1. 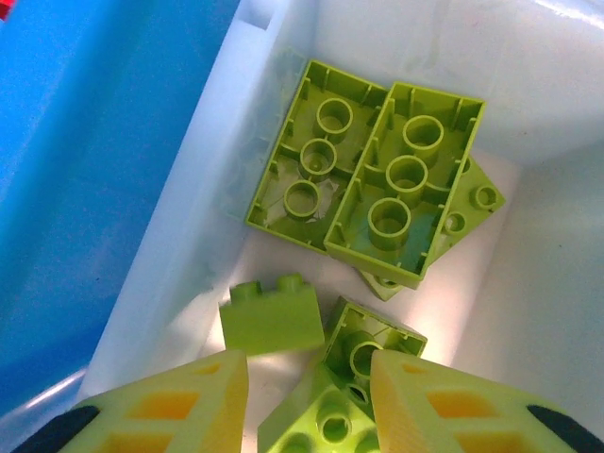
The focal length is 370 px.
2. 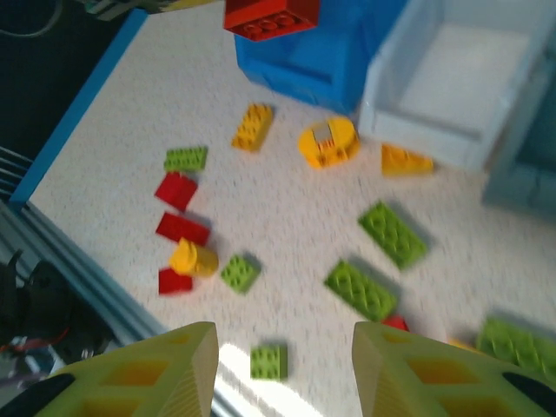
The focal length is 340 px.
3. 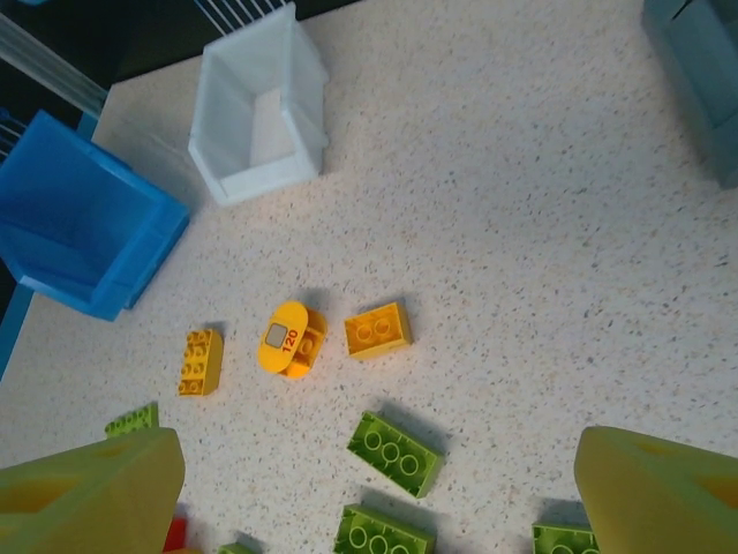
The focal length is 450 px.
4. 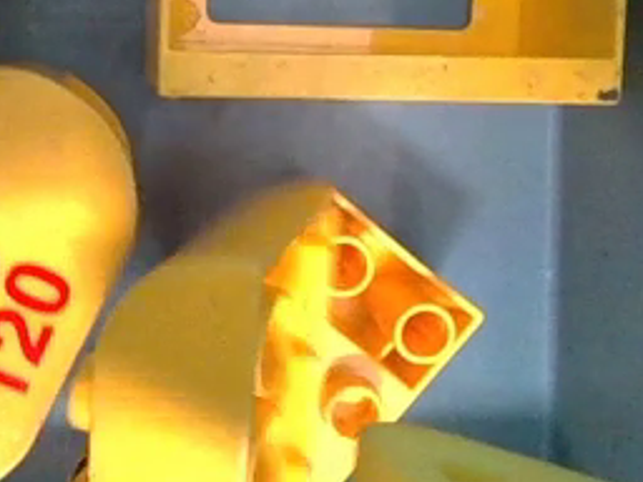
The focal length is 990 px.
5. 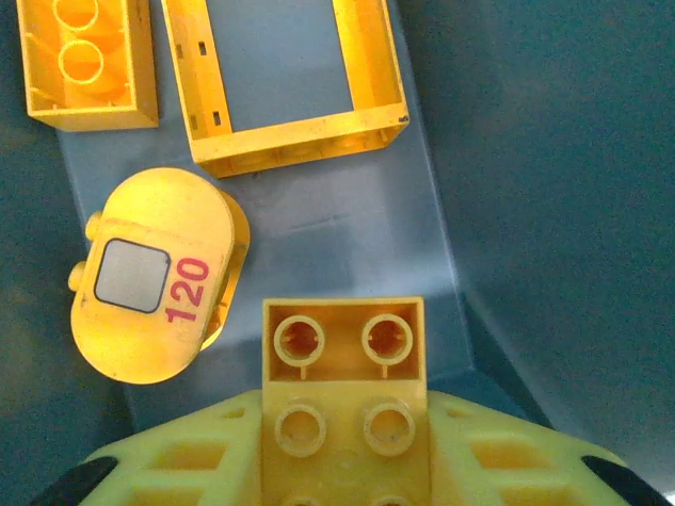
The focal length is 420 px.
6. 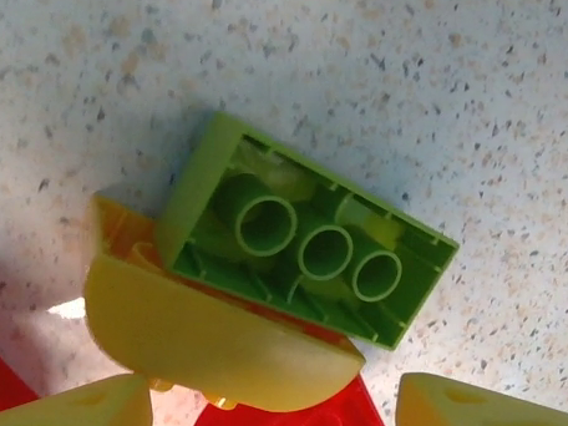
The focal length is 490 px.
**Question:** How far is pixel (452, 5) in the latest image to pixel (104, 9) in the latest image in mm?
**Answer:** roughly 82 mm

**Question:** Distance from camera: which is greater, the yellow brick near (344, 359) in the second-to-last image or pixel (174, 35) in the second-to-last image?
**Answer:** Pixel (174, 35) in the second-to-last image is farther.

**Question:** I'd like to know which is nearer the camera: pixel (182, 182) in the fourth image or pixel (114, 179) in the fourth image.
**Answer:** Looks like pixel (114, 179) in the fourth image.

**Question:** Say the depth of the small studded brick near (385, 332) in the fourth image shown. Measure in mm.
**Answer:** The depth is 155 mm.

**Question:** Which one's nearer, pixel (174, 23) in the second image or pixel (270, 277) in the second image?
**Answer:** Pixel (270, 277) in the second image is closer.

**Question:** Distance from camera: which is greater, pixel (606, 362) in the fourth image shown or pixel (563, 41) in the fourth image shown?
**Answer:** Pixel (606, 362) in the fourth image shown, by depth.

